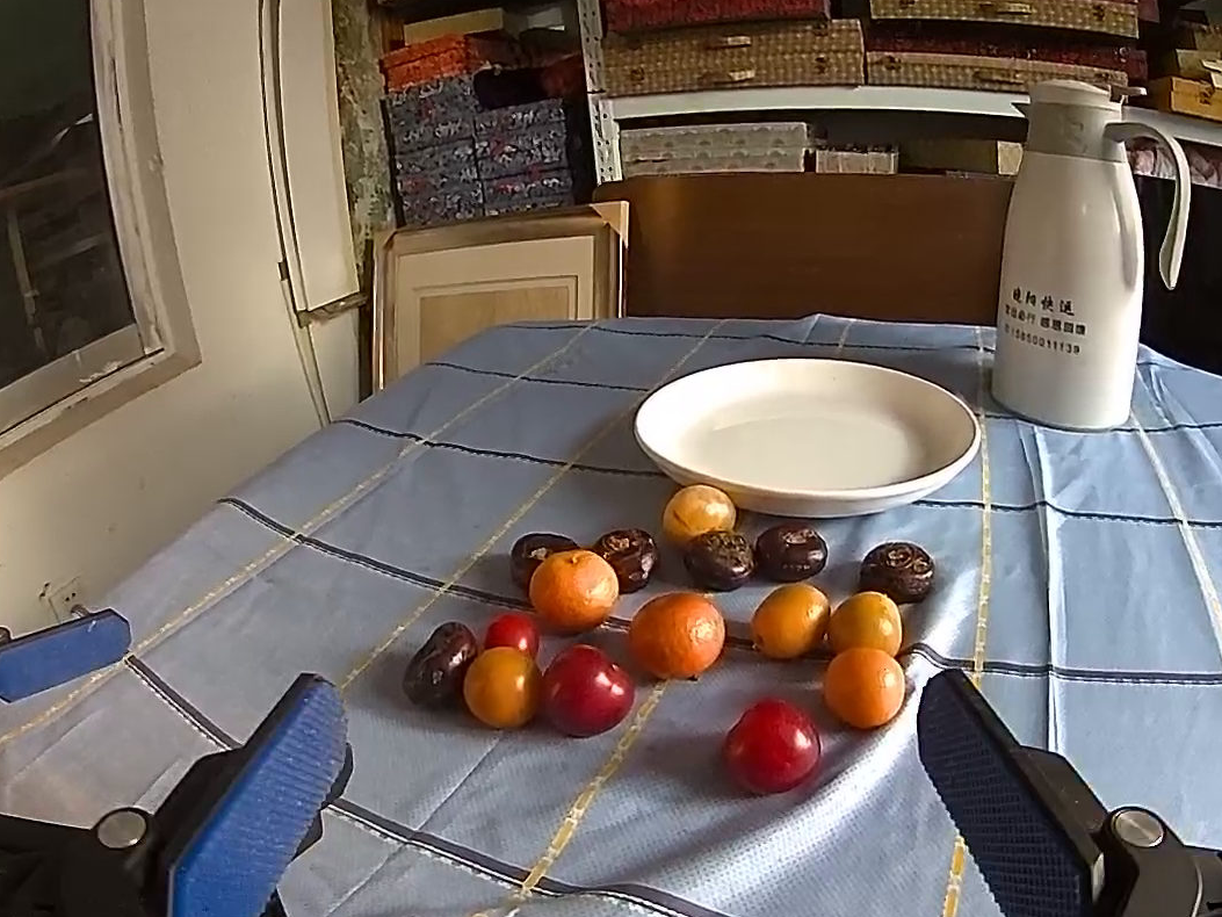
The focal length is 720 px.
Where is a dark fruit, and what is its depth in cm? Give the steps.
Pixel: (793, 554)
Edges: (756, 553), (826, 553)
Size in the image = 826 - 756 = 70 px
True size ≈ 4.1 cm
Distance = focal length × true size / size in the image = 720 × 4.1 / 70 = 42.2 cm
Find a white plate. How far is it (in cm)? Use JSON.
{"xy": [818, 438], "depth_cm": 55.6}
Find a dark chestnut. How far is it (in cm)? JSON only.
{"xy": [896, 569], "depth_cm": 37.1}
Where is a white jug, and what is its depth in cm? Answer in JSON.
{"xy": [1070, 307], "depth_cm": 50.2}
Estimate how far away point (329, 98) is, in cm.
144.5
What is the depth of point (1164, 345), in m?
1.07
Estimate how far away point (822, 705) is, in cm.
31.4
